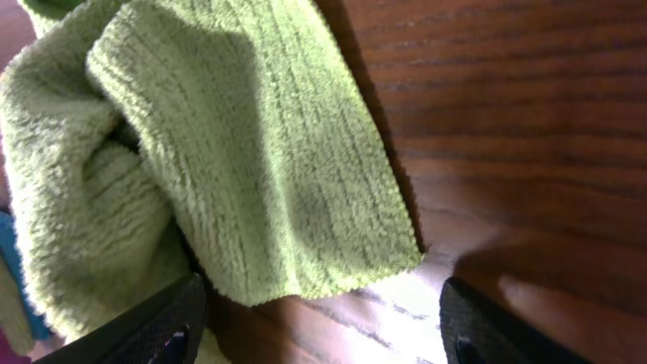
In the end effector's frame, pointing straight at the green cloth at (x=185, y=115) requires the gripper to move up.
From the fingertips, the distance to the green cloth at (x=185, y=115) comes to 8 centimeters.
